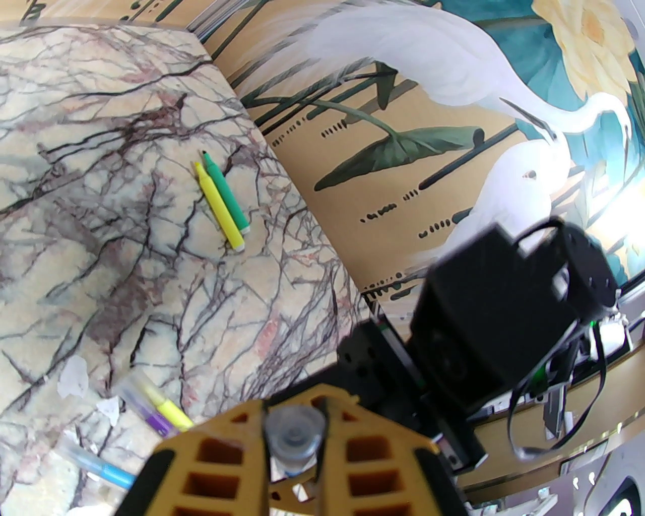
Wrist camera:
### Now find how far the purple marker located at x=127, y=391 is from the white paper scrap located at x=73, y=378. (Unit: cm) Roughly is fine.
About 5 centimeters, straight-line.

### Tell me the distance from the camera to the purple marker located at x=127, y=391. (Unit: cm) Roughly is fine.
Estimated at 22 centimeters.

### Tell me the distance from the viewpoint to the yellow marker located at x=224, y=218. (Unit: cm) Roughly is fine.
I'd estimate 40 centimeters.

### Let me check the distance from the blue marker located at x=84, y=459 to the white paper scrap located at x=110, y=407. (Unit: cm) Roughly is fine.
Roughly 5 centimeters in a straight line.

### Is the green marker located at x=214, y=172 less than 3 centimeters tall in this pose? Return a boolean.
true

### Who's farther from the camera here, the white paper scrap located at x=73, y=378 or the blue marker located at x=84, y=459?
I think the white paper scrap.

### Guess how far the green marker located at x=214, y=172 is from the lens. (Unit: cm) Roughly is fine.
Approximately 41 centimeters.

